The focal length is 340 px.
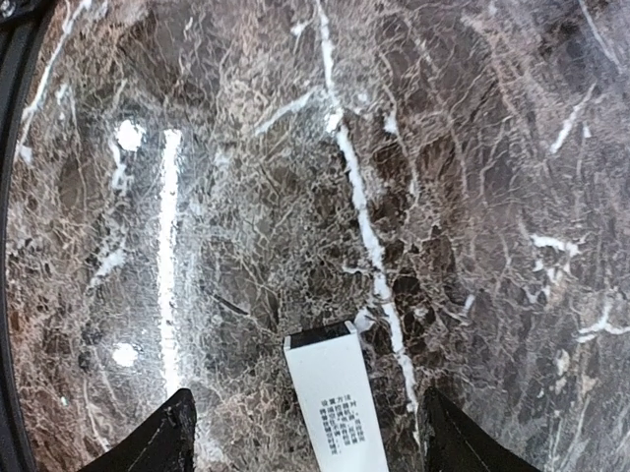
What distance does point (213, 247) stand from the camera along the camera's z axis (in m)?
0.148

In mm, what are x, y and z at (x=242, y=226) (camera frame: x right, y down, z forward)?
(-28, -5, 148)

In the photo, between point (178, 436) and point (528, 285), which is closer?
point (178, 436)

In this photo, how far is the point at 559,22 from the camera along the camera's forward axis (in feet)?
0.529

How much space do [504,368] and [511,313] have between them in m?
0.030

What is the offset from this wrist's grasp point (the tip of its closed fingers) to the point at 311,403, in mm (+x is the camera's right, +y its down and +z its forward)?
(2, 14, 28)

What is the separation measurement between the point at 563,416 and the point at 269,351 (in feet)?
0.615

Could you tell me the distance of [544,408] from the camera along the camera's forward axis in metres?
0.147

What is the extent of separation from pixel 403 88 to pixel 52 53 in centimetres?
21.5

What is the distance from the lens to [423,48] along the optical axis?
0.156 m

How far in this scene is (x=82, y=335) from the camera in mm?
143

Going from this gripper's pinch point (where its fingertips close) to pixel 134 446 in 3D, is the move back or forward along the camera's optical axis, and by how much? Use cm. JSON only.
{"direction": "back", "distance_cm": 3.4}

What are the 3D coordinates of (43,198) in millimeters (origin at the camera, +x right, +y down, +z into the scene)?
(-145, -21, 146)

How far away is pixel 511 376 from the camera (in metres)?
0.148

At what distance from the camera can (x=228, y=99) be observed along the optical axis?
151 millimetres

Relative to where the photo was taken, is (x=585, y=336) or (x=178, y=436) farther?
(x=585, y=336)

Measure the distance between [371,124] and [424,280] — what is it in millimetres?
78

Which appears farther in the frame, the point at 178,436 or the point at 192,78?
the point at 192,78

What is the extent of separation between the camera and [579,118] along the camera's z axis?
0.514ft

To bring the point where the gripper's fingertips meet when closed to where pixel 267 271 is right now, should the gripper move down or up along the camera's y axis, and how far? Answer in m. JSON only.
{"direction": "up", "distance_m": 0.036}

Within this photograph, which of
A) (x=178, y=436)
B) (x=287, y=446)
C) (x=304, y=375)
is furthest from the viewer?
(x=287, y=446)

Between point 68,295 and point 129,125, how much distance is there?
0.309ft

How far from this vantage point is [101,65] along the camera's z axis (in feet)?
0.496

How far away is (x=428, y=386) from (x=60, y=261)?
0.653 ft

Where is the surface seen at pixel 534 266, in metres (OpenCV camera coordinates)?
(0.121, 0.016, 0.151)

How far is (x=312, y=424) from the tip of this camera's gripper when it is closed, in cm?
3.5

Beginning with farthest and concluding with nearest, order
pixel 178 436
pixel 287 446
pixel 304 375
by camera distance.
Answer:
pixel 287 446 > pixel 304 375 > pixel 178 436
